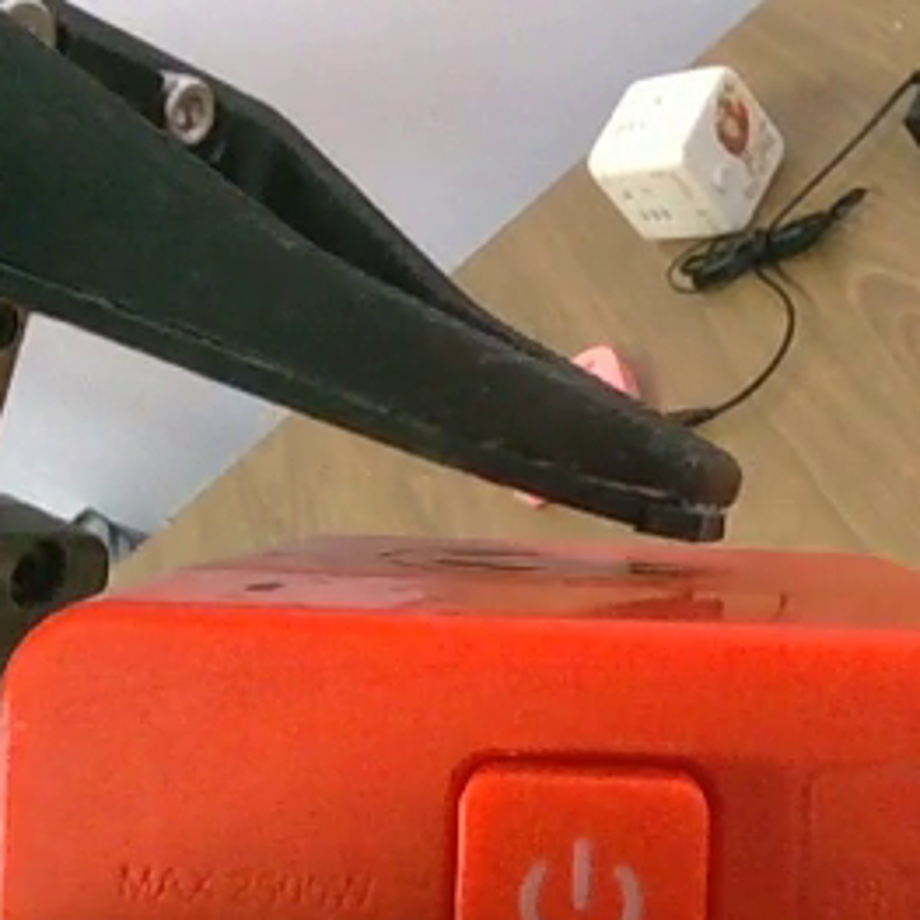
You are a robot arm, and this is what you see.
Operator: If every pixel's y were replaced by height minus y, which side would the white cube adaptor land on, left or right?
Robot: Right
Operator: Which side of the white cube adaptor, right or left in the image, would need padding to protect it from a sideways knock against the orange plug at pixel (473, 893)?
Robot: Left
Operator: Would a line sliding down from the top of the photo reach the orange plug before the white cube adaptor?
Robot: No
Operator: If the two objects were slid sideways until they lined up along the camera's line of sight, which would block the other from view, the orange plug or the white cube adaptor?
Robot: The orange plug
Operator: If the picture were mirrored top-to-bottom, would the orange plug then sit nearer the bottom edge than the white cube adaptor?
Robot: No
